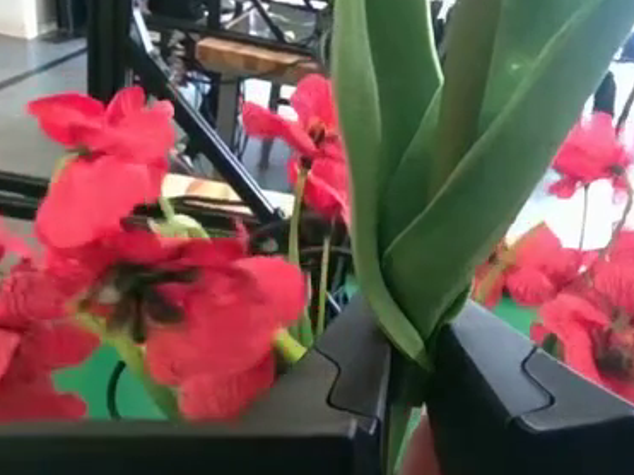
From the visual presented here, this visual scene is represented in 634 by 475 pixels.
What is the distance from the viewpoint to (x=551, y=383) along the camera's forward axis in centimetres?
6.4

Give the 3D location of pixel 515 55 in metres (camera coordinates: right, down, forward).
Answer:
(0.029, -0.027, 0.078)

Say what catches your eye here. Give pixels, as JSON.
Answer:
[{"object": "red flowers", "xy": [144, 286]}]

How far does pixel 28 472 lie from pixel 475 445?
55 millimetres

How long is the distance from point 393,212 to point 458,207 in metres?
0.012

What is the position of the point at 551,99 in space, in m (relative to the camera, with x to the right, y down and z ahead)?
(0.032, -0.019, 0.073)

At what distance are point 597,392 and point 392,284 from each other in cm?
3.4

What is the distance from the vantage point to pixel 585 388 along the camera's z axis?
6.3cm

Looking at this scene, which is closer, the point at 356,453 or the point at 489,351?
the point at 356,453

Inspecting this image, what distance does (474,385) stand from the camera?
7.1 centimetres

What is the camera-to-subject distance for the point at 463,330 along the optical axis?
0.264ft

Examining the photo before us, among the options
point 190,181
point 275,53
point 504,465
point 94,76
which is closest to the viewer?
point 504,465

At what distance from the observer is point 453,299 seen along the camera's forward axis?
87mm

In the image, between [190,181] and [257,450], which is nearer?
[257,450]

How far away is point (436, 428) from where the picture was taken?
0.091 m

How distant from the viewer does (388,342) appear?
7.9cm

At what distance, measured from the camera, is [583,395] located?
0.200 ft

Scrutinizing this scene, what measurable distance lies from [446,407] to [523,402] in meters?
0.025
